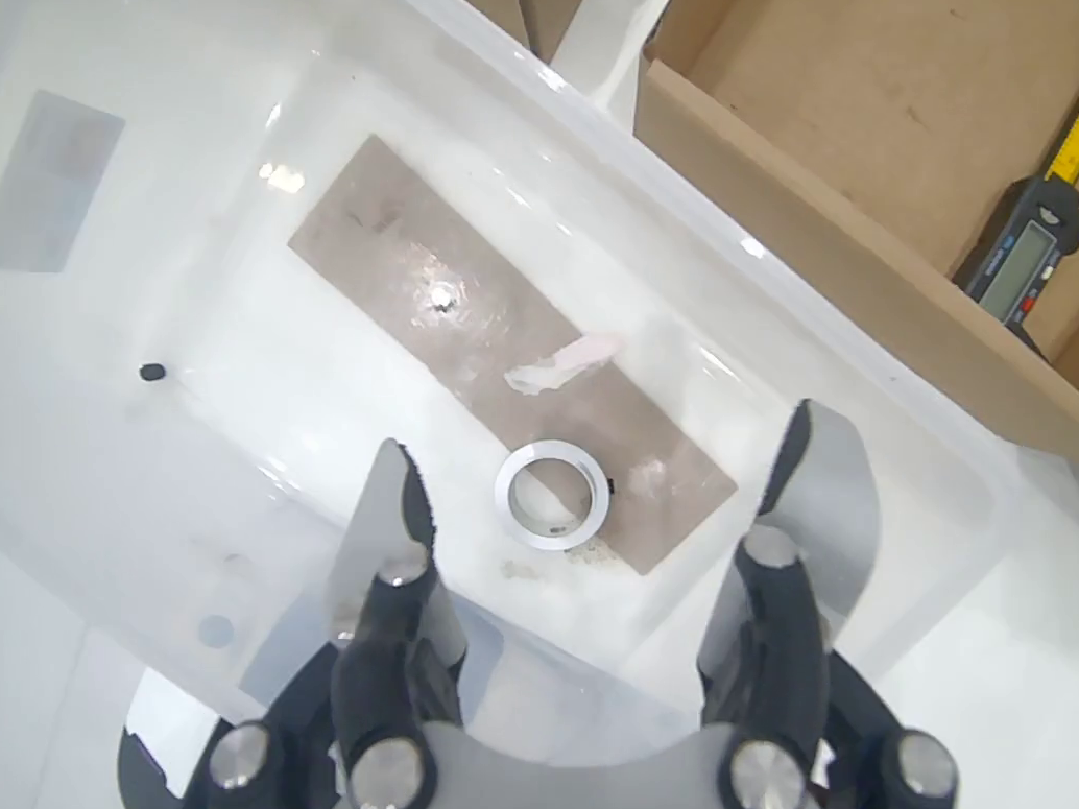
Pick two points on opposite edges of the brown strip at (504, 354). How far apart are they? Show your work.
Actual size ~ 21.4 cm
Opposite edges: (329, 188), (691, 531)
Apparent size = sqrt((691 - 329)**2 + (531 - 188)**2) = 499 px
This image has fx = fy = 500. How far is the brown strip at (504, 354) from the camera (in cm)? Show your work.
Depth = focal length * actual size / apparent size = 500 * 21.4 / 499 = 21.4 cm
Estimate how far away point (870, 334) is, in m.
0.206
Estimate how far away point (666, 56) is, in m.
0.153
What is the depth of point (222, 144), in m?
0.199
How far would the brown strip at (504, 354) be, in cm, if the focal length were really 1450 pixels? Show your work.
Depth = focal length * actual size / apparent size = 1450 * 21.4 / 499 = 62.2 cm
